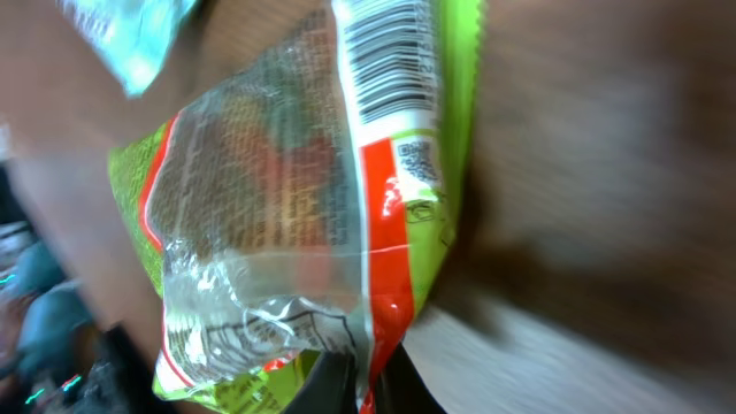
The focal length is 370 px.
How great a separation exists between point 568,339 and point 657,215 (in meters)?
0.04

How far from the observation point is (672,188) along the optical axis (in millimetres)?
71

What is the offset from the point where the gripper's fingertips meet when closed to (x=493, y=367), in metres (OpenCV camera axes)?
(0.037, 0.011, 0.011)

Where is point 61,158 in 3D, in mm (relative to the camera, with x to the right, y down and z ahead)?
(-292, -45, 356)

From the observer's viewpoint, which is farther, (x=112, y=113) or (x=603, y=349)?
(x=112, y=113)

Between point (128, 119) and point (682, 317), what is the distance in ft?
0.90

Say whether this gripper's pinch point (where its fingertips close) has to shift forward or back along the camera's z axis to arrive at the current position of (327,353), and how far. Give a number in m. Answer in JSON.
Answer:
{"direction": "back", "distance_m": 0.021}

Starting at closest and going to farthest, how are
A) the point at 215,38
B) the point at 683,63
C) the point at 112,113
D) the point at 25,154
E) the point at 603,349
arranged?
1. the point at 683,63
2. the point at 603,349
3. the point at 215,38
4. the point at 112,113
5. the point at 25,154

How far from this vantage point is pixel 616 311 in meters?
0.08

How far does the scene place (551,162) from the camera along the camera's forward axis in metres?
0.08

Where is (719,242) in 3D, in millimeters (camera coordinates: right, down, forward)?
(66, 7, 69)

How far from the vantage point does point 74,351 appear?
150.8cm

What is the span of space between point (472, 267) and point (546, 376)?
0.110ft

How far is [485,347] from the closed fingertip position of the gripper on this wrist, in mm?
37

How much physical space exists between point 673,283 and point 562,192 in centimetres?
2.7

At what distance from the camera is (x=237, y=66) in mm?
147

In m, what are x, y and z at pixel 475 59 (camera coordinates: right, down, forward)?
(0.026, -0.035, 0.089)

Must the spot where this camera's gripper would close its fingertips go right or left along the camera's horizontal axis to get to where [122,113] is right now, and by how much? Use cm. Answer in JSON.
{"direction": "left", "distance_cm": 15.3}

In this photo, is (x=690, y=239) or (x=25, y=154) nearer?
(x=690, y=239)

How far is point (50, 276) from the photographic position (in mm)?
1593

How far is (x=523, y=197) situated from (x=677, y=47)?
39 mm

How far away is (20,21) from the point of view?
0.33 m

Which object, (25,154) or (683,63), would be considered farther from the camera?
(25,154)

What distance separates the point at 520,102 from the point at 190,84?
0.493ft

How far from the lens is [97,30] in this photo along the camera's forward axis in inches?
5.35

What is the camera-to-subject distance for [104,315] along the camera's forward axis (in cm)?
39.7

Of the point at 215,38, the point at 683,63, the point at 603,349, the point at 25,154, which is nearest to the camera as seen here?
the point at 683,63
